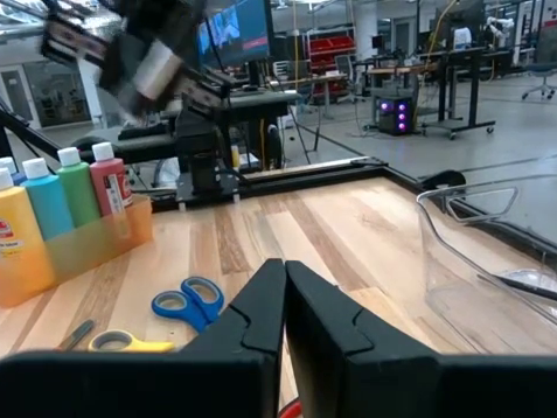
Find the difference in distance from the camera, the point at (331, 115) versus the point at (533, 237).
~183.5 in
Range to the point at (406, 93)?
~181.7 in
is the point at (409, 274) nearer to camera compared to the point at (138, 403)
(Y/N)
N
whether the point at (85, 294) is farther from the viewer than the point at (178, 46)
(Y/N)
Y
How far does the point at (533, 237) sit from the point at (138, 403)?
~21.6 in
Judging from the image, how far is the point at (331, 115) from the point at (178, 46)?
~195.8 in
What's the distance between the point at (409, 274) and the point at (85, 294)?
~15.5 in
